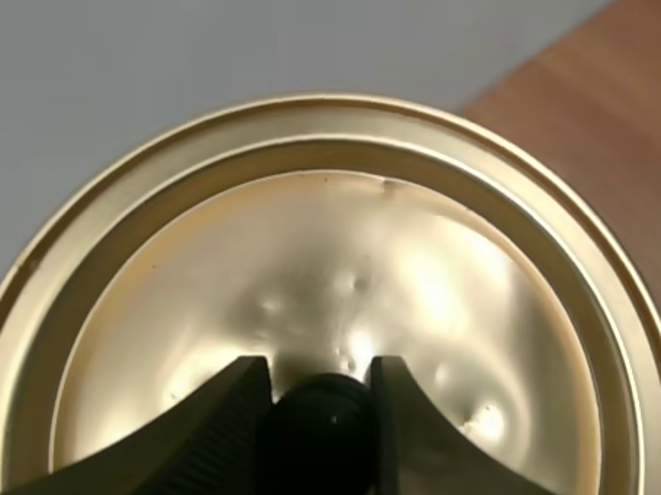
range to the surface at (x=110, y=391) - 15.3 cm
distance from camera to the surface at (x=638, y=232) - 39.9 cm
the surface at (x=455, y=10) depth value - 40.3 cm
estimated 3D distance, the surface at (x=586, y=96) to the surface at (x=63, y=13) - 39.9 cm
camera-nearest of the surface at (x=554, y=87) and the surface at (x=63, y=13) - the surface at (x=63, y=13)
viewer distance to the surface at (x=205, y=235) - 15.9 cm
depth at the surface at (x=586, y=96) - 46.7 cm
